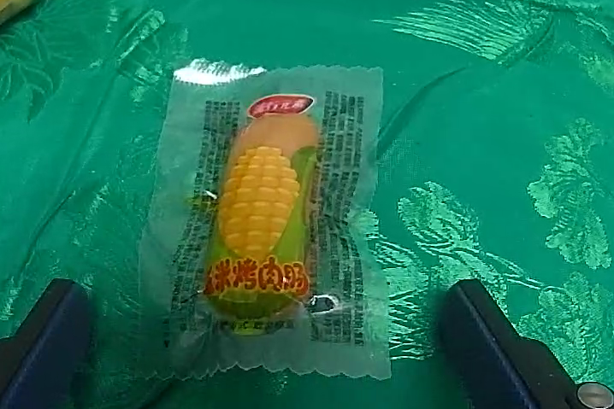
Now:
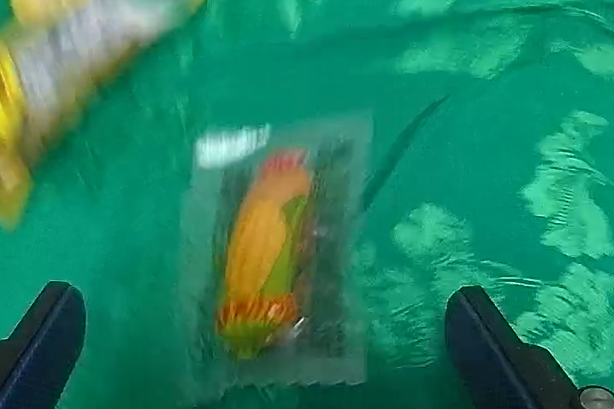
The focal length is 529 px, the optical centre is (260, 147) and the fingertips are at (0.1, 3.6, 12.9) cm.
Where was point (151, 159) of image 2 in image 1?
[114, 69]
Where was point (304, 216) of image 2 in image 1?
[315, 173]
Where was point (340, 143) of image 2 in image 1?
[348, 99]
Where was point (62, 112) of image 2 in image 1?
out of view
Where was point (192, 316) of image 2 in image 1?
[166, 268]
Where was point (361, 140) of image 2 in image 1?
[370, 100]
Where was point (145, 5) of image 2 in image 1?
out of view
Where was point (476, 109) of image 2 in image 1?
[482, 94]
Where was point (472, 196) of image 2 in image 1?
[477, 183]
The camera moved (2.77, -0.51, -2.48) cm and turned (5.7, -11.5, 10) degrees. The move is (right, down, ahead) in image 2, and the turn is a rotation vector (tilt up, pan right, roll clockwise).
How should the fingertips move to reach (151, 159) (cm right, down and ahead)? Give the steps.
Match in image 1: (114, 69)
Lens distortion: small
Without the rotation = (114, 69) rotated by (-5.7, 11.5, -10) degrees = (218, 140)
Shift in x = 218 − 151 = 67 px
Pixels from centre = 218 − 260 = -42 px
Depth = (focal length × move right − pixels from centre × move ahead) / shift = (529 × 2.77 − (-42) × (-2.48)) / 67 = (1465.33 − 104.16) / 67 = 1361.17 / 67 = 20.3 cm
Right of the camera = (x − centre x) × depth / focal length = (151 − 260) × 20.3 / 529 = -4.2 cm
Down from the camera = (y − centre y) × depth / focal length = (159 − 147) × 20.3 / 529 = 0.5 cm
Offset = (right, down, depth) − fingertips = (-4.2, 0.5, 20.3) − (0.1, 3.6, 12.9) = (-4.3, -3.1, 7.4) cm
Between the fingers? no
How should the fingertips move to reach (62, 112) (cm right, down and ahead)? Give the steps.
Match in image 1: out of view, so can't triangulate
Depth ≈ 23.6 cm
Right of the camera ≈ -9.3 cm
Down from the camera ≈ -1.7 cm
Offset = (right, down, depth) − fingertips = (-9.3, -1.7, 23.6) − (0.1, 3.6, 12.9) = (-9.4, -5.3, 10.7) cm
Between the fingers? no
